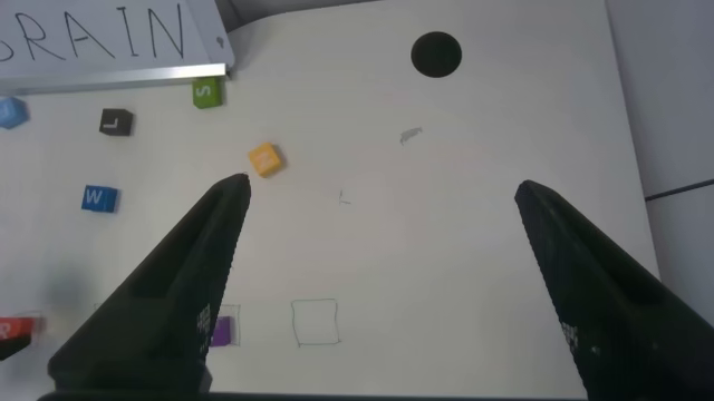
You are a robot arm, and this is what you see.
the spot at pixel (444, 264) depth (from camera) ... 39 centimetres
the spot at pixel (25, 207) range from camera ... 44 centimetres
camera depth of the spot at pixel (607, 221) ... 38 centimetres
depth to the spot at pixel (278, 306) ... 40 centimetres
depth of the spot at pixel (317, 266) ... 40 centimetres
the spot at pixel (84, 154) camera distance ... 45 centimetres
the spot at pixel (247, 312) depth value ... 40 centimetres
